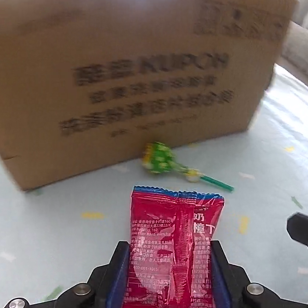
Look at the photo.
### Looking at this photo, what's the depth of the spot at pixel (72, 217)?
15.4 centimeters

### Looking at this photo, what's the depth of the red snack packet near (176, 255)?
10.1 centimeters

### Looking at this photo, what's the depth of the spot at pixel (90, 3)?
9.1 centimeters

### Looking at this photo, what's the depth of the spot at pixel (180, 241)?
10.5 centimeters

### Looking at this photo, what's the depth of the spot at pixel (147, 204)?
12.5 centimeters

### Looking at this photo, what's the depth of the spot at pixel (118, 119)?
15.5 centimeters

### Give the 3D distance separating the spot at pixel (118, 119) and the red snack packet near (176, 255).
9.7 centimeters

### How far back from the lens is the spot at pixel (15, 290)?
11.2 centimeters

